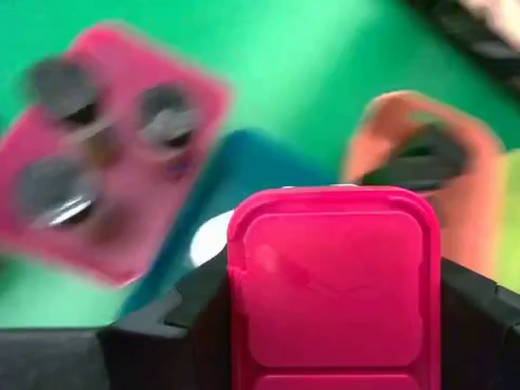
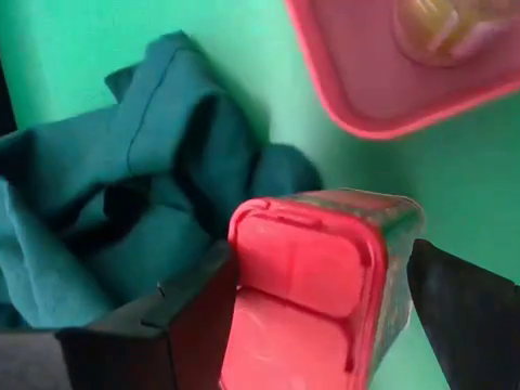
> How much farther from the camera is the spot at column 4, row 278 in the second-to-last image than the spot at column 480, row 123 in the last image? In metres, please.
0.144 m
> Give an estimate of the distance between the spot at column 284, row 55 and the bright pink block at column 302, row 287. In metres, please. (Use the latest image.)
~0.118 m
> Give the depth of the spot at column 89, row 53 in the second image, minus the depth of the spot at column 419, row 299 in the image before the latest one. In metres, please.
0.118 m
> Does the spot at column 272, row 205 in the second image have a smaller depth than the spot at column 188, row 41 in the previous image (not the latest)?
yep
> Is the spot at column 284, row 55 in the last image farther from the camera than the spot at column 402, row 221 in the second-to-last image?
yep
